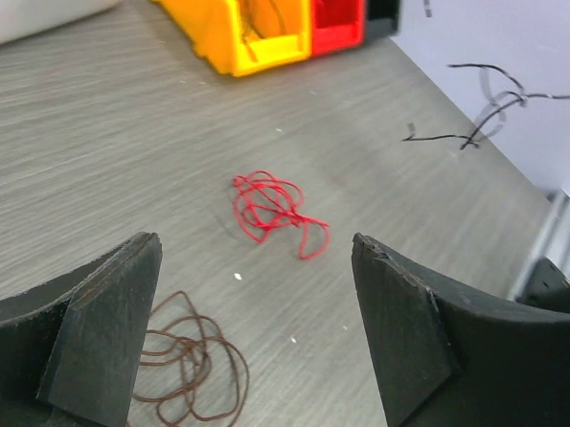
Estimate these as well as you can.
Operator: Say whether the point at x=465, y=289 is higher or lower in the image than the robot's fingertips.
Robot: In the image, the point at x=465, y=289 appears lower than the robot's fingertips.
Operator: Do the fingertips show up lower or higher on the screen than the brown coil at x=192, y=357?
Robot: In the photo, the fingertips appear higher than the brown coil at x=192, y=357.
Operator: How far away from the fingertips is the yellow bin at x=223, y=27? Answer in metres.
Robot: Distance is 0.274 metres.
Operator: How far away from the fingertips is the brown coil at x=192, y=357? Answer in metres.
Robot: Distance is 0.128 metres.
